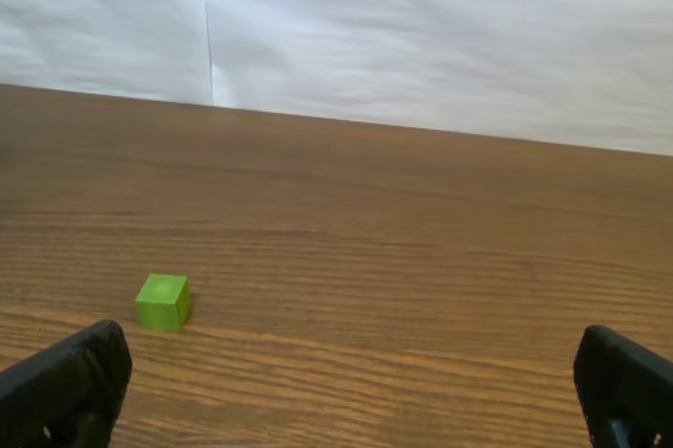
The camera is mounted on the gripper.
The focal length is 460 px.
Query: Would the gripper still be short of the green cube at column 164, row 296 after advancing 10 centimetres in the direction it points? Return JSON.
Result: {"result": true}
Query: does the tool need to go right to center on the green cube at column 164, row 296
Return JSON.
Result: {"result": false}
